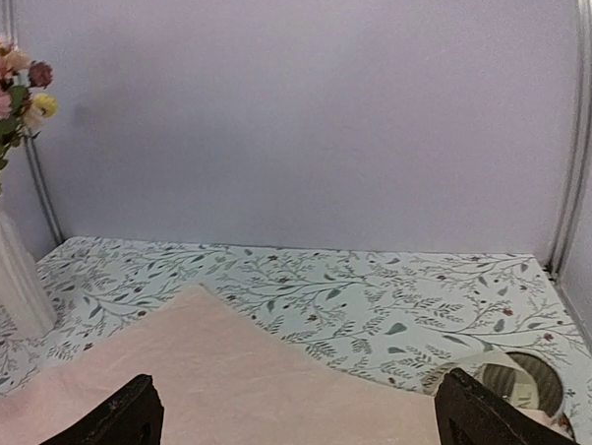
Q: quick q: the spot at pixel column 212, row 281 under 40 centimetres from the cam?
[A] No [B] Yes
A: [A] No
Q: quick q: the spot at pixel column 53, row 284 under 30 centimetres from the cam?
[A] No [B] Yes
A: [A] No
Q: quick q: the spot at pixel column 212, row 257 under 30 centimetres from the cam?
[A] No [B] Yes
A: [A] No
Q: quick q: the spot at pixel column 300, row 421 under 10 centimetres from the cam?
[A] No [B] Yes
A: [A] No
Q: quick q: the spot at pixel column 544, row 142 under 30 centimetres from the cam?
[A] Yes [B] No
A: [B] No
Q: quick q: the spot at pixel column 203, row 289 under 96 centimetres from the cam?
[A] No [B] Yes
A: [B] Yes
